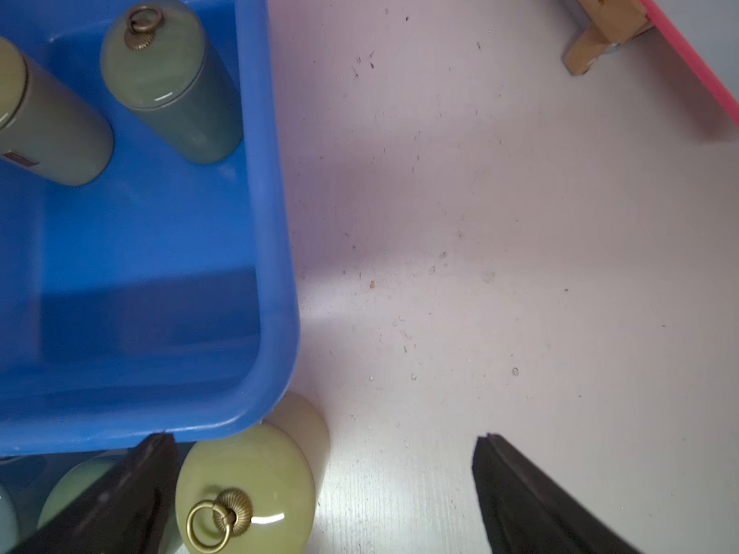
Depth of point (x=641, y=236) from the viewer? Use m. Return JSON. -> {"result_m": 0.279}
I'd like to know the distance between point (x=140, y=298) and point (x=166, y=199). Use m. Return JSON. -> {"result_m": 0.092}
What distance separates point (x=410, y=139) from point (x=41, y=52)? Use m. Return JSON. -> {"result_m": 0.409}
